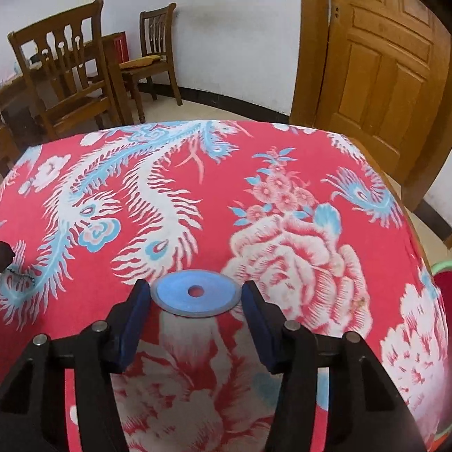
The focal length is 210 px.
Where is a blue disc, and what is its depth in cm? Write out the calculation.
Position in the image: (187, 292)
Edge pixels: (195, 269), (195, 317)
Size in pixels = 317 - 269 = 48 px
True size: about 2.9 cm
Distance = focal length * true size / size in pixels = 210 * 2.9 / 48 = 12.7 cm
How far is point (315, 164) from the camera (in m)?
0.197
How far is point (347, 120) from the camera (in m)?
1.005
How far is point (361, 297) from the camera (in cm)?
11.4
